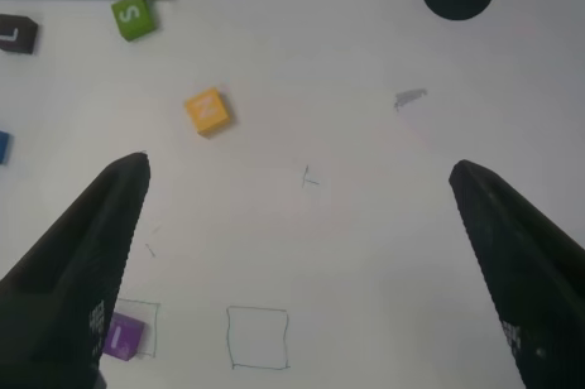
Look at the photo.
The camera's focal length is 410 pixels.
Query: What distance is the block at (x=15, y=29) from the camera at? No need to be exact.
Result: Looks like 36 cm.
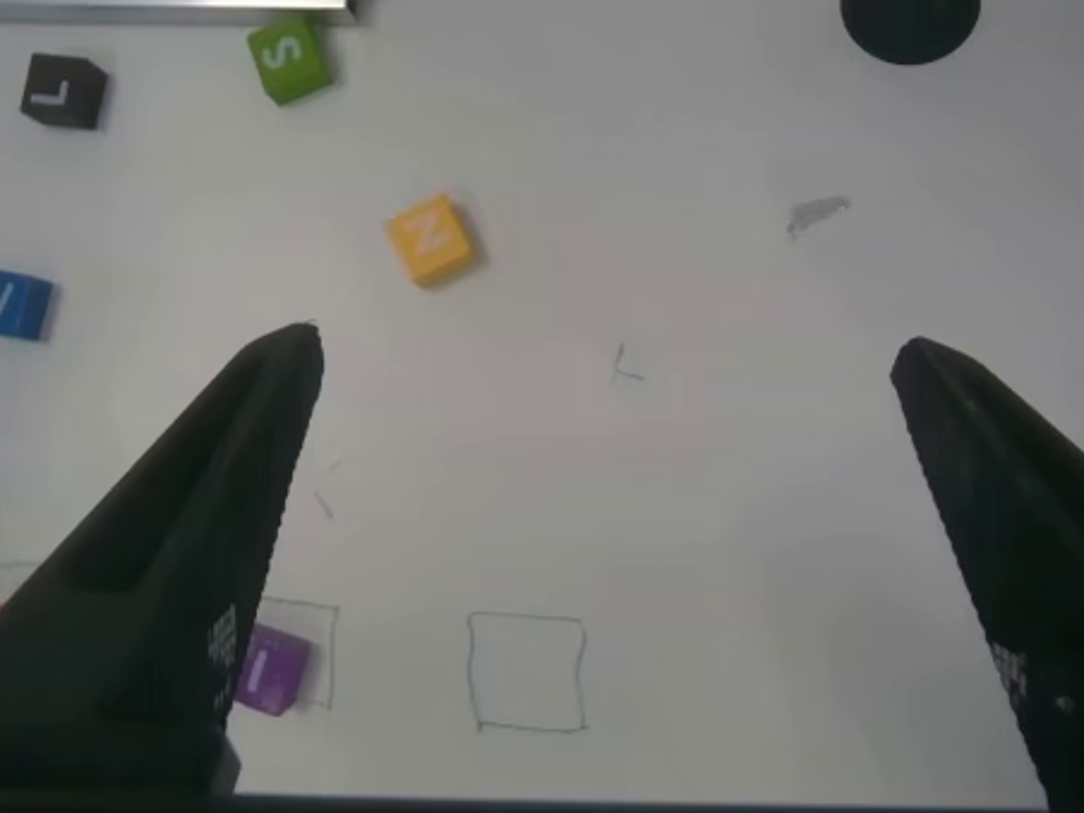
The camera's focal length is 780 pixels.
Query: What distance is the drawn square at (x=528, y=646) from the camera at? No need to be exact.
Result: Looks like 33 cm.
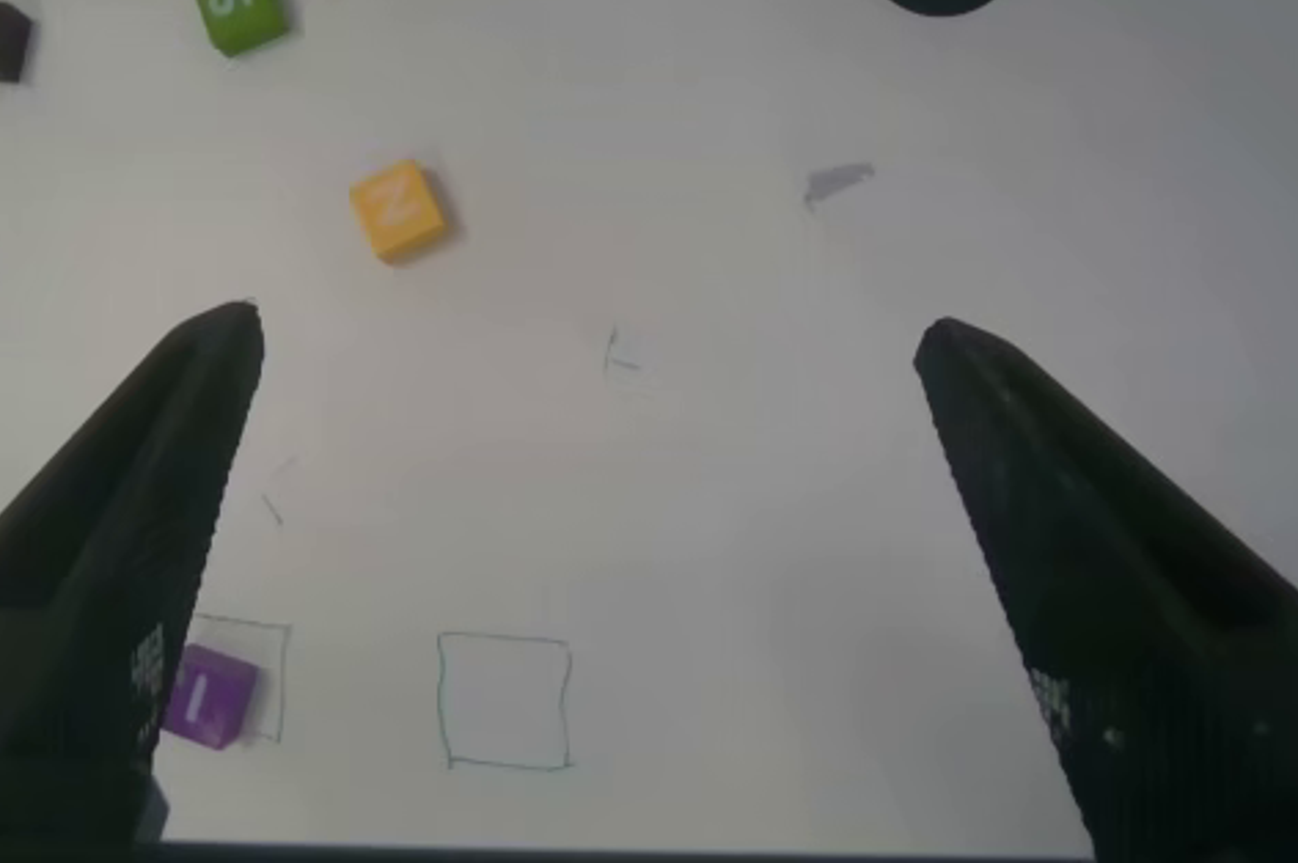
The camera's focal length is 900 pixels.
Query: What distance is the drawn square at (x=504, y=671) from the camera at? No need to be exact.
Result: Looks like 33 cm.
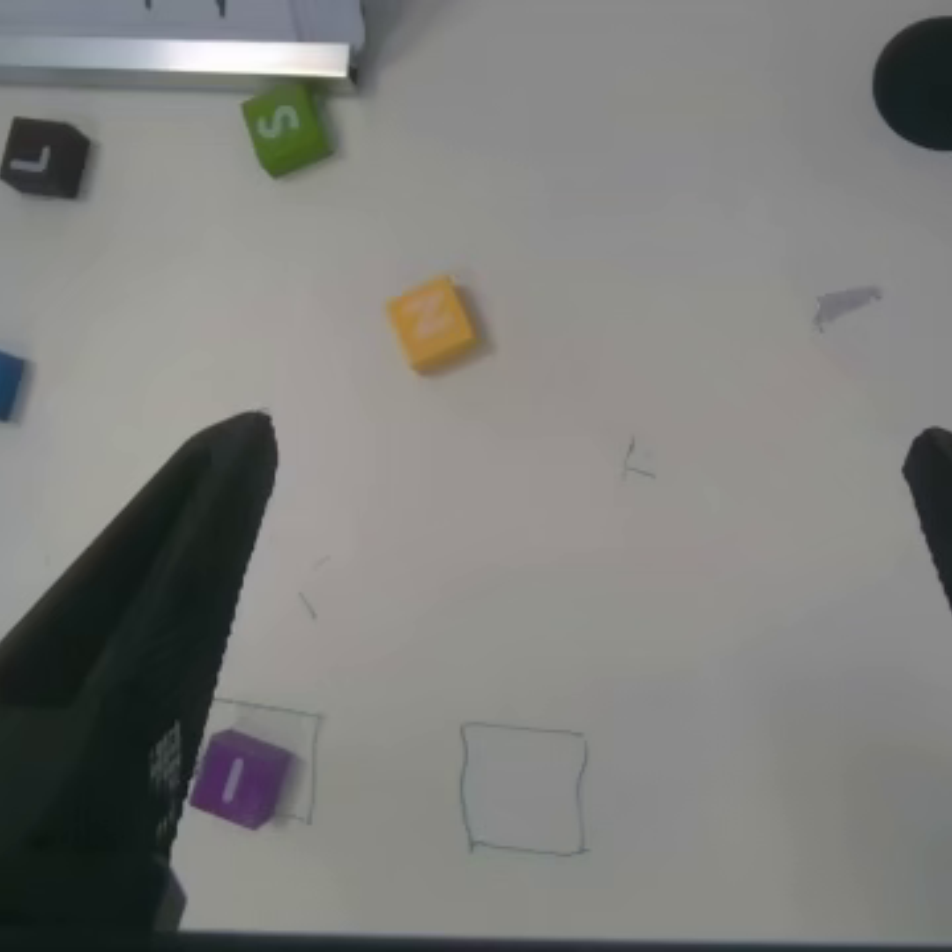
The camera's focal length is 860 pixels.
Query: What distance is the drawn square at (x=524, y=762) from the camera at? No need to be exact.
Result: Looks like 34 cm.
